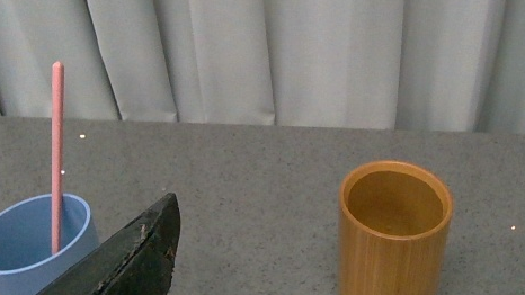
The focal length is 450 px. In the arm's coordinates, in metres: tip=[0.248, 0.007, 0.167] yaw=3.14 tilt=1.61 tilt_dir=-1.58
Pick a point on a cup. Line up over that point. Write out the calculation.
Cup: pixel (28, 249)
Where the gripper would land: below the picture
Error right in the picture ≈ -0.245 m
Error up in the picture ≈ 0.183 m
Picture right, in the arm's axes = (cos(yaw), sin(yaw)) = (cos(3.14), sin(3.14)) = (-1.000, 0.002)
Picture up, in the arm's axes = (-sin(yaw), cos(yaw)) = (-0.002, -1.000)
Move = error right × picture right + error up × picture up = -0.245 × (-1.000, 0.002) + 0.183 × (-0.002, -1.000) = (0.245, -0.183) m
New position = tip + move = (0.248, 0.007) + (0.245, -0.183) = (0.493, -0.176) m
Distance to move = √(0.245² + (-0.183)²) = 0.306 m
Already lined up (within 0.02 m)? 0.306 ≥ 0.02, so no
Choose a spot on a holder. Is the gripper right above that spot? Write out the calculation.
Holder: pixel (396, 269)
Where the gripper would land: below the picture
Error right in the picture ≈ 0.041 m
Error up in the picture ≈ 0.145 m
Picture right, in the arm's axes = (cos(yaw), sin(yaw)) = (cos(3.14), sin(3.14)) = (-1.000, 0.002)
Picture up, in the arm's axes = (-sin(yaw), cos(yaw)) = (-0.002, -1.000)
Move = error right × picture right + error up × picture up = 0.041 × (-1.000, 0.002) + 0.145 × (-0.002, -1.000) = (-0.041, -0.145) m
New position = tip + move = (0.248, 0.007) + (-0.041, -0.145) = (0.207, -0.138) m
Distance to move = √((-0.041)² + (-0.145)²) = 0.151 m
Lined up (within 0.02 m)? 0.151 ≥ 0.02, so no
